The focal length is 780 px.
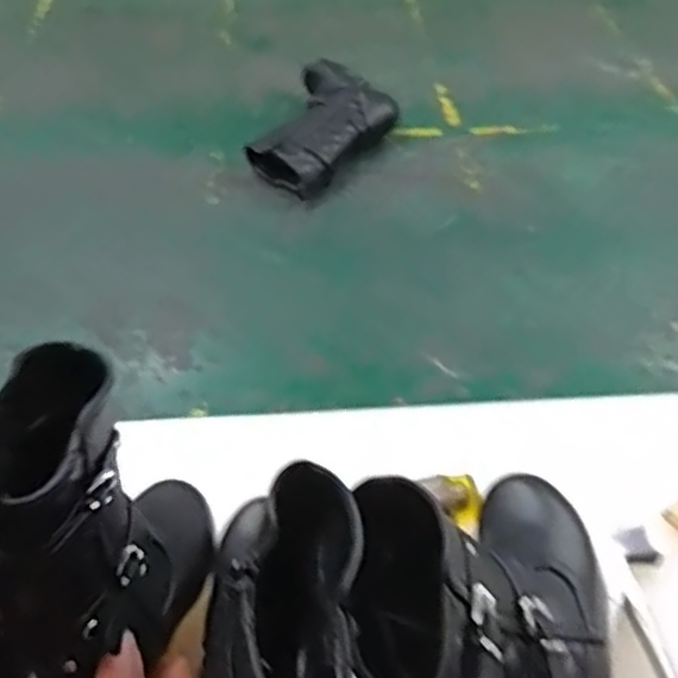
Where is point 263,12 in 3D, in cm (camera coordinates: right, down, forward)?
(-11.1, -47.8, 108.9)

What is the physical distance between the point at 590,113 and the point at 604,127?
0.030m

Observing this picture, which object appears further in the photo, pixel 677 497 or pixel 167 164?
pixel 167 164

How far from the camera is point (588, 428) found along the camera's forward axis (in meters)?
0.534

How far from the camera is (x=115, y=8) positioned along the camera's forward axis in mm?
1083

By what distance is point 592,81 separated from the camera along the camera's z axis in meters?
0.965

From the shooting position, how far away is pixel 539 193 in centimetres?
79.8

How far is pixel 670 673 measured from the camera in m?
0.427

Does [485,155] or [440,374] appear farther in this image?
[485,155]

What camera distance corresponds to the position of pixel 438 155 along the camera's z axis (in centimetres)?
84.4

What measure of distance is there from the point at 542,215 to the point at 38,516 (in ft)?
1.965

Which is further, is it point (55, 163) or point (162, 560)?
point (55, 163)

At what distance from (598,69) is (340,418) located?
2.277 feet

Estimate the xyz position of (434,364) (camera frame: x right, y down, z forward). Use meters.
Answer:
(0.076, 0.018, 0.635)

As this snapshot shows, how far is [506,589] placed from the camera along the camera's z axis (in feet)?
1.230

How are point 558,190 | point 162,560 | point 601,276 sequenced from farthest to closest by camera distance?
point 558,190
point 601,276
point 162,560

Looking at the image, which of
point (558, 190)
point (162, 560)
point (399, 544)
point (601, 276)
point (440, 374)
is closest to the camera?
point (399, 544)

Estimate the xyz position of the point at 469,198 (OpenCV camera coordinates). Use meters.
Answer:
(0.132, -0.144, 0.782)

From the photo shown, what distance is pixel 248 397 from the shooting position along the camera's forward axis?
0.616 meters

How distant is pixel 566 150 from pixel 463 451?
0.473 m

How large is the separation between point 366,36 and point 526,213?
1.325ft

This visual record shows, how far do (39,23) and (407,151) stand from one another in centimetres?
60.0

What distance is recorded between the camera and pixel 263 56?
0.987 m
